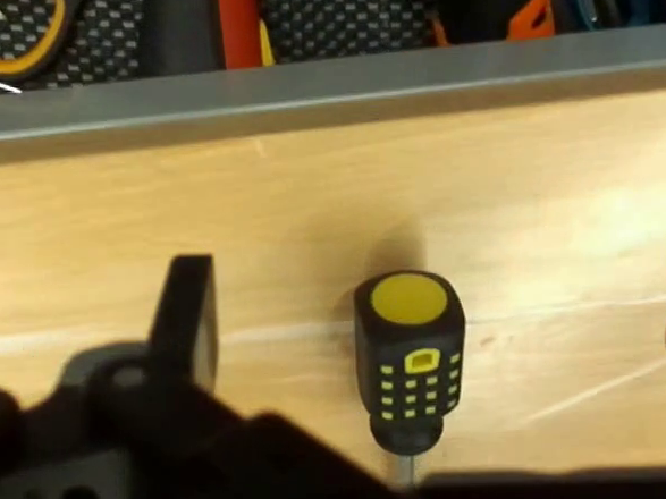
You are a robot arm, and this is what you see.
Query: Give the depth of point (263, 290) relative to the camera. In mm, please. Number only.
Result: 260
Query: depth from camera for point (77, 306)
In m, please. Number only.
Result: 0.253
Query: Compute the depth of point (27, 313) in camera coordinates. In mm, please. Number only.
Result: 251
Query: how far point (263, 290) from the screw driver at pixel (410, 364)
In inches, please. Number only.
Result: 2.1
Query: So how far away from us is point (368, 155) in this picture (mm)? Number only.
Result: 245
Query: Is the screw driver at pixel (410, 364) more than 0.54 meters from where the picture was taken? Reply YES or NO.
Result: NO
